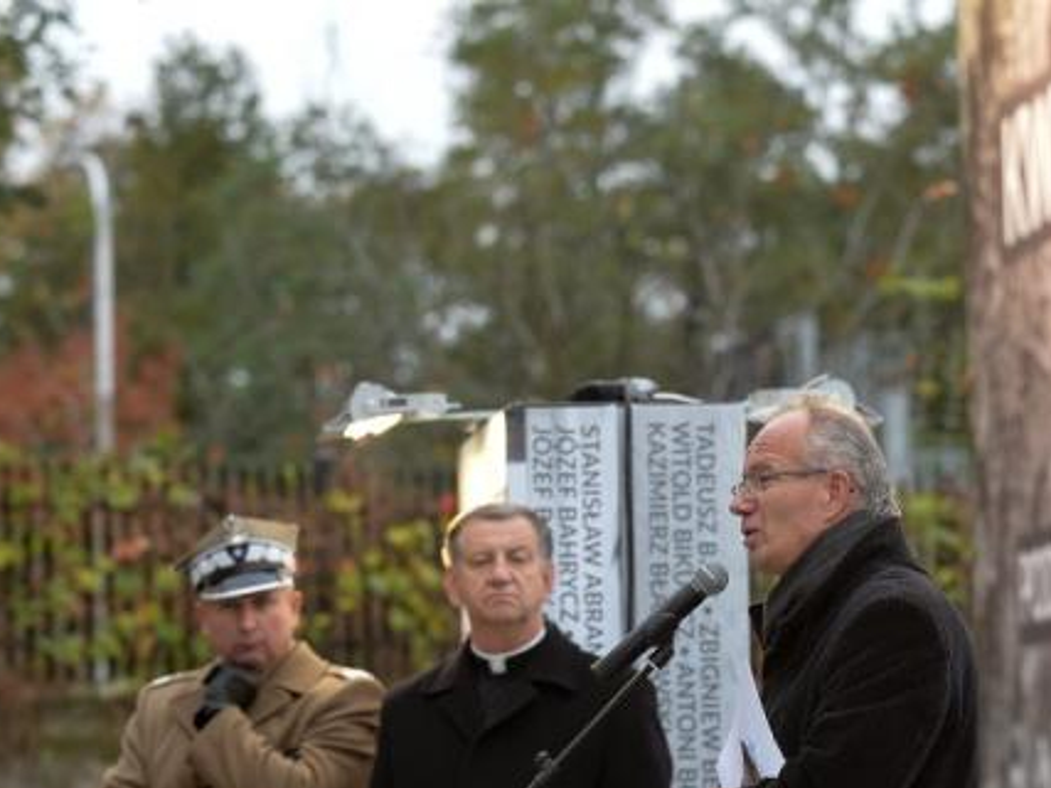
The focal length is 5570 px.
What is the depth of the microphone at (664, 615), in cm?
1056.1
